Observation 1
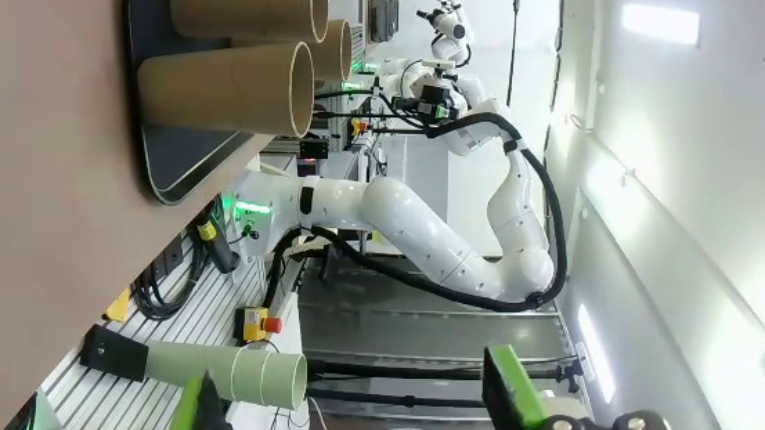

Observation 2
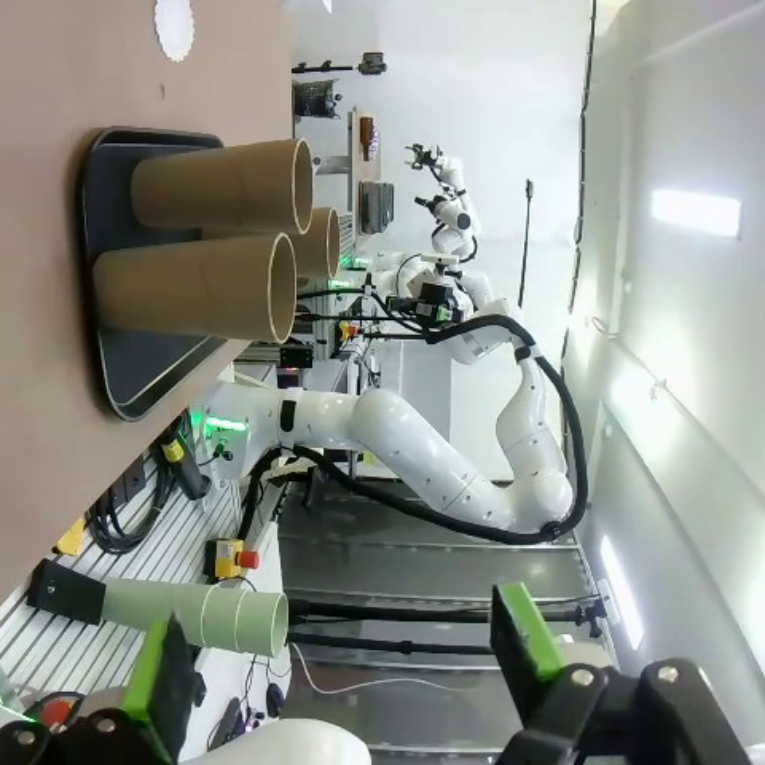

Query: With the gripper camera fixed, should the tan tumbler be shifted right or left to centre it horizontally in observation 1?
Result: right
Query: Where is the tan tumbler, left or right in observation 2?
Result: left
